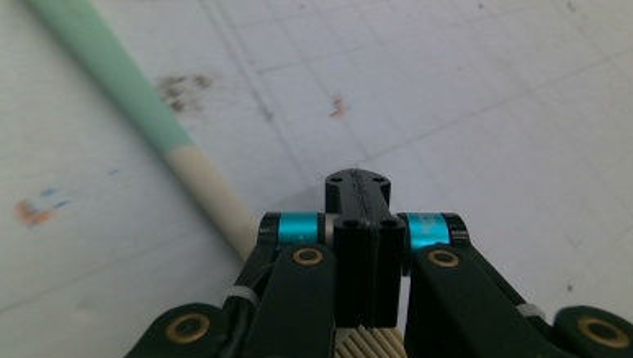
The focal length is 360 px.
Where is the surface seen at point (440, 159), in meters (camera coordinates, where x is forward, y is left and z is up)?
(0.137, -0.048, 0.008)

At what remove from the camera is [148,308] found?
3.60 inches

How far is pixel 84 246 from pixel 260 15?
0.109m

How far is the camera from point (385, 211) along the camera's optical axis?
0.268 ft

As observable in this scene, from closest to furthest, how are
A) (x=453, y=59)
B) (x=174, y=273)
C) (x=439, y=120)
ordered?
1. (x=174, y=273)
2. (x=439, y=120)
3. (x=453, y=59)

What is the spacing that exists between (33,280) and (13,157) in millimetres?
36

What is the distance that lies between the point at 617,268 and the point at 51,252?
7.52 inches

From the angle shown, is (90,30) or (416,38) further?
(416,38)

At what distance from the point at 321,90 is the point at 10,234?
0.105 metres

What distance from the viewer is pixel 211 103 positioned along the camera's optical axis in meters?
0.123

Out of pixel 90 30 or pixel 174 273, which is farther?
pixel 90 30

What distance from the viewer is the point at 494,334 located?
0.168 ft

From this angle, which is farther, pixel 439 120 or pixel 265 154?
pixel 439 120

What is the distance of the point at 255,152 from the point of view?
0.119m

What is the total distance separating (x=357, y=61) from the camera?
0.492 feet

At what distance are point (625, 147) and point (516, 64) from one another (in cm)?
6.6

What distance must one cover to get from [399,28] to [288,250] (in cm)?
13.6

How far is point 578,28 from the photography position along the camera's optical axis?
209 millimetres

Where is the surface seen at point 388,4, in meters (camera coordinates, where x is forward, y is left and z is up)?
(0.173, -0.035, 0.085)

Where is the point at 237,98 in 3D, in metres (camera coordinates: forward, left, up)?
(0.127, 0.028, 0.029)

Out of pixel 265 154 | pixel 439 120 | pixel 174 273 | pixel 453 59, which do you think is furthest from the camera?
pixel 453 59

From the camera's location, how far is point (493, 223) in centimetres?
13.0

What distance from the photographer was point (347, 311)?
80 millimetres
